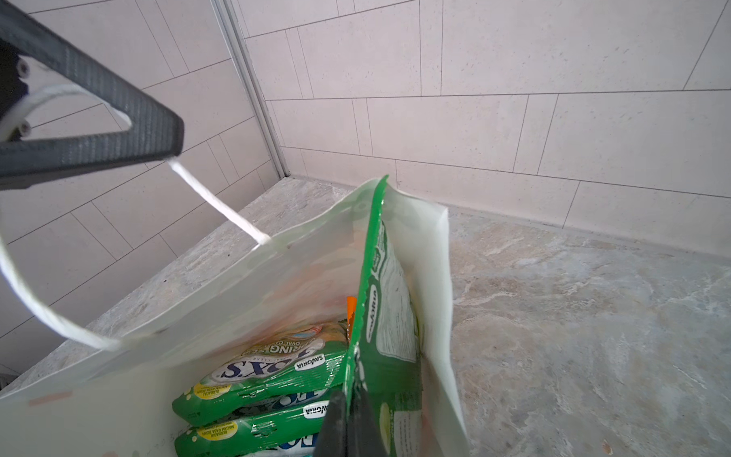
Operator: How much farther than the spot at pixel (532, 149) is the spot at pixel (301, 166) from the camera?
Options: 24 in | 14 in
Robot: 14 in
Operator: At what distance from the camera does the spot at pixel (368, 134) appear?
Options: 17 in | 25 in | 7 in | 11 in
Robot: 25 in
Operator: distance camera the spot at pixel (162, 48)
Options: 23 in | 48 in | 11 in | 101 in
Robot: 23 in
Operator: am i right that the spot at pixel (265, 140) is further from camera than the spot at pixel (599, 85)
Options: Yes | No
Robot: Yes
